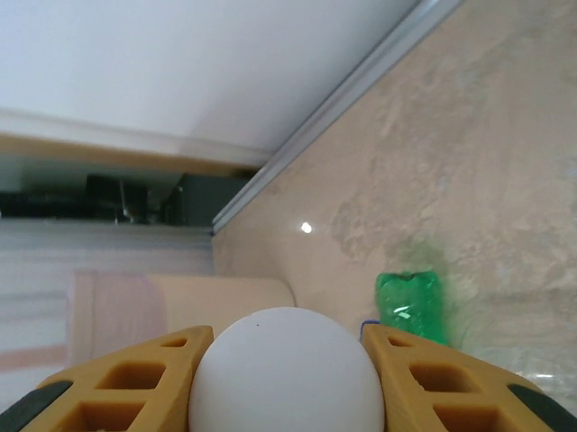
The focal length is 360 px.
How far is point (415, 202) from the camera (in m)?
0.37
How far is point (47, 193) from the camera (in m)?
3.58
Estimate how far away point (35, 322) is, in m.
0.70
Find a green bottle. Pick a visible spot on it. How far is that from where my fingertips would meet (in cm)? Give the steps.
Where the fingertips would meet: pixel (288, 341), depth ≈ 9.4 cm
Green bottle: pixel (409, 297), depth ≈ 31.6 cm
Forward = object depth - fingertip depth = 31.6 - 9.4 = 22.2 cm
Right of the fingertips ≈ 11.0 cm
Down from the fingertips ≈ 4.1 cm
Straight-line distance = √(forward² + right² + down²) = √(22.2² + 11.0² + 4.1²) = 25.1 cm
